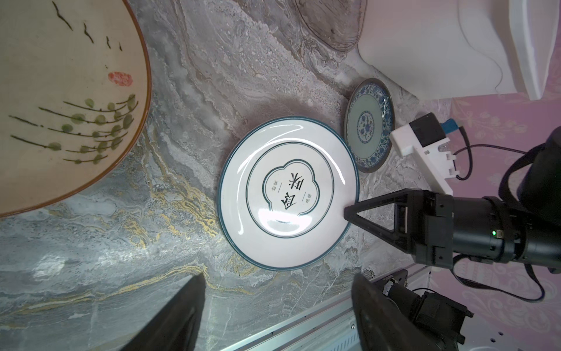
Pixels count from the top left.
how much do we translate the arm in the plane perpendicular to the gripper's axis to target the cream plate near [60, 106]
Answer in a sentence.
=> In its own frame, the gripper should go toward the cream plate near [60, 106] by 15.9cm to the left and 6.3cm up.
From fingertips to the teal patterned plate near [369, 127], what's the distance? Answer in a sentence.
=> The Euclidean distance from the gripper fingertips to the teal patterned plate near [369, 127] is 34.6cm.
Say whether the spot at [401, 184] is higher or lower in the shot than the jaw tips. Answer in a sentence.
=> The spot at [401, 184] is higher in the shot.
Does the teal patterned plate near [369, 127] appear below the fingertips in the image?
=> No.
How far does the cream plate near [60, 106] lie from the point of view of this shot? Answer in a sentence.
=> The cream plate near [60, 106] sits 14.6cm from the camera.
